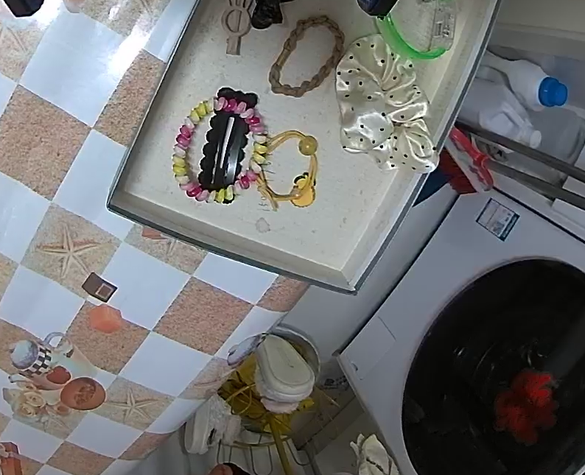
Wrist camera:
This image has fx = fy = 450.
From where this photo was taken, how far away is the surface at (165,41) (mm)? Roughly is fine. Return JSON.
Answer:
{"result_mm": 275}
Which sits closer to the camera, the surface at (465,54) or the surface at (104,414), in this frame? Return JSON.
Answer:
{"result": "surface at (465,54)"}
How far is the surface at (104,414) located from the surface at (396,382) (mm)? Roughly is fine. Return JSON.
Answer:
{"result_mm": 751}
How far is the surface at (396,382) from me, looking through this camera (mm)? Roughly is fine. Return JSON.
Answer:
{"result_mm": 1014}
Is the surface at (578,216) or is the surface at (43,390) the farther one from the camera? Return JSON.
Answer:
{"result": "surface at (578,216)"}
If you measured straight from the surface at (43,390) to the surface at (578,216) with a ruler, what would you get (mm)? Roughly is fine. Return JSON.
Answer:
{"result_mm": 939}
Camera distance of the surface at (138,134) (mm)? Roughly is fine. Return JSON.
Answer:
{"result_mm": 266}
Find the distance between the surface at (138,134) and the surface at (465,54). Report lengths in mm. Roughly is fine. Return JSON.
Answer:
{"result_mm": 261}
